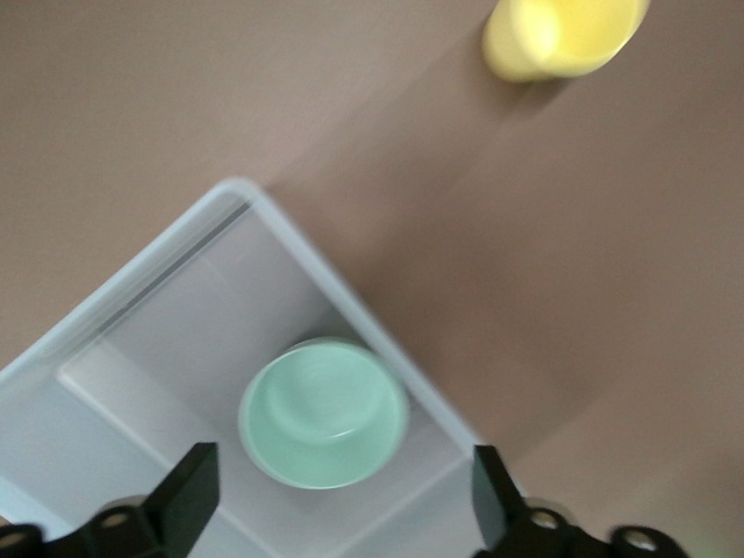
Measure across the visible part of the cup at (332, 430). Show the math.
True span ~ 12.0 cm
Edges: (277, 359), (369, 476)
Apparent span = sqrt((369 - 277)**2 + (476 - 359)**2) = 149 px
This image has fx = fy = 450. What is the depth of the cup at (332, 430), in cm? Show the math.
Depth = focal length * true span / apparent span = 450 * 12.0 / 149 = 36.2 cm
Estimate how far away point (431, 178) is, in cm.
34.5
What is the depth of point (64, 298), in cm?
33.8
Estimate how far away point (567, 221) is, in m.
0.365
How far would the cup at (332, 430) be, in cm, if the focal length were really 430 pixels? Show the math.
Depth = focal length * true span / apparent span = 430 * 12.0 / 149 = 34.6 cm
